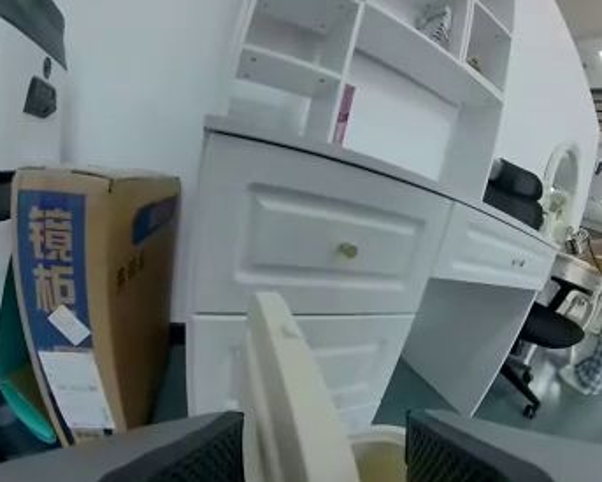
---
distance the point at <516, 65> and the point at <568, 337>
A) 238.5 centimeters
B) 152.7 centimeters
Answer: B
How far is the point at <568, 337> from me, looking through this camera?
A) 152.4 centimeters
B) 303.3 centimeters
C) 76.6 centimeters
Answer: C
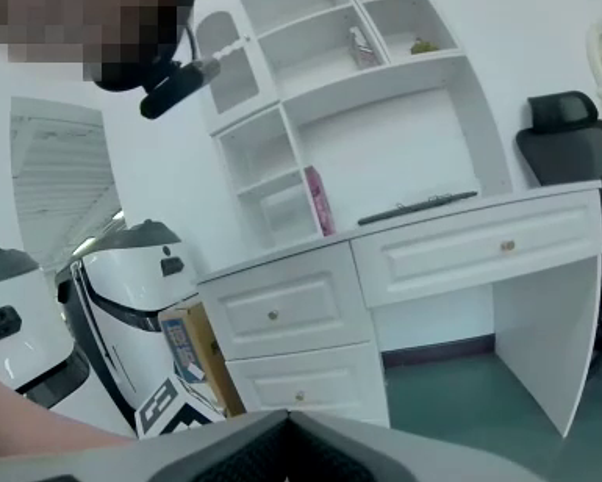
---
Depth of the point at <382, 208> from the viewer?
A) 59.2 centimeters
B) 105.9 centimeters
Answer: B
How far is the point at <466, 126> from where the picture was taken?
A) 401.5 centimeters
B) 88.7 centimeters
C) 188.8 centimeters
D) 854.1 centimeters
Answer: B
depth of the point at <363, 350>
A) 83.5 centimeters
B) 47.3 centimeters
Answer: B
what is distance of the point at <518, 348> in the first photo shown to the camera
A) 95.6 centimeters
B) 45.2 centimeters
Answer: A
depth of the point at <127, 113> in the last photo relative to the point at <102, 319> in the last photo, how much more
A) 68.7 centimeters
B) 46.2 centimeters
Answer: A
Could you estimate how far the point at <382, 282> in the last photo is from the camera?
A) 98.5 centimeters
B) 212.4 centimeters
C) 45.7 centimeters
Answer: C
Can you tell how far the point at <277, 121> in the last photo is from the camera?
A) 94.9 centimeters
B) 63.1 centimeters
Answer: A
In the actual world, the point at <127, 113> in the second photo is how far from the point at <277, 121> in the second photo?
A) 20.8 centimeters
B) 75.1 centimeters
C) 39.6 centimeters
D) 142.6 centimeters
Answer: D
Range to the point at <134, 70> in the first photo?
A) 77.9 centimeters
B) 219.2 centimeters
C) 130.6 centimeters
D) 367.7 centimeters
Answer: A
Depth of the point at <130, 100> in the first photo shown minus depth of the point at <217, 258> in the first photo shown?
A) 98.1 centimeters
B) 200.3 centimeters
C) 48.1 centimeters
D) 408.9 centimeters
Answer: C
